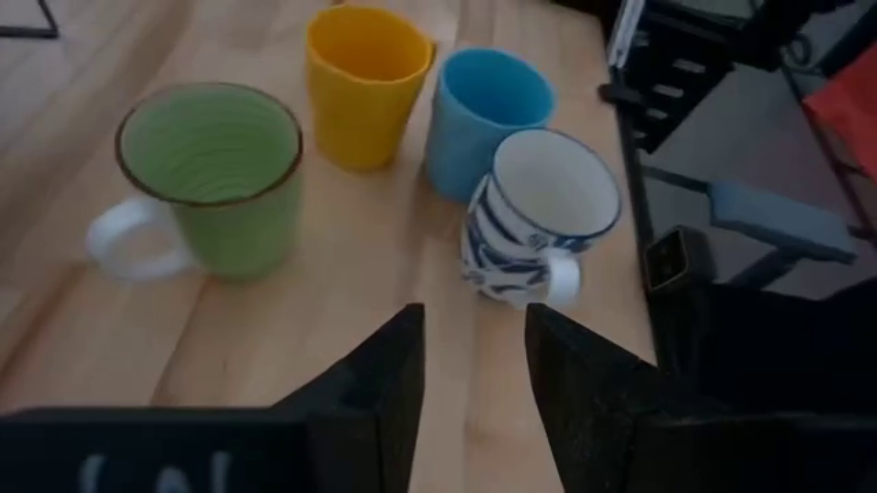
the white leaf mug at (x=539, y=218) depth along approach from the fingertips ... 163 millimeters
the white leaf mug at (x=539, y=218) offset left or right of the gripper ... right by 48 millimeters
